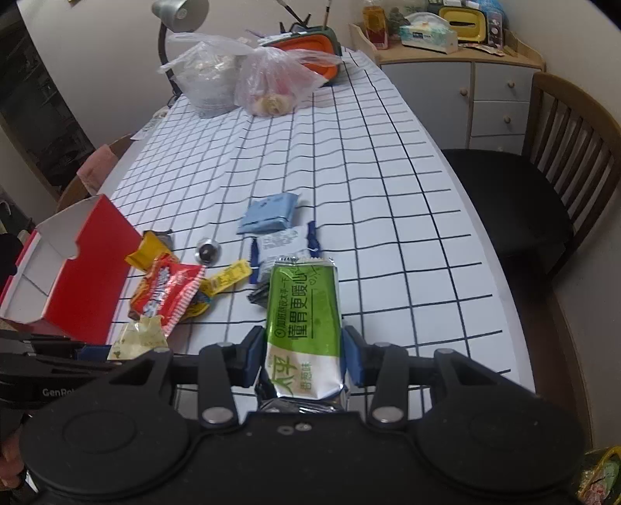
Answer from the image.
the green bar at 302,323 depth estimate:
0.15 meters
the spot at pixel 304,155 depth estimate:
0.44 meters
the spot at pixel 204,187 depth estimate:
0.46 meters
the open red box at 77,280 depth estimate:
0.29 meters
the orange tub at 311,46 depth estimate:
0.52 meters
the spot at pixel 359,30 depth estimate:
0.66 meters
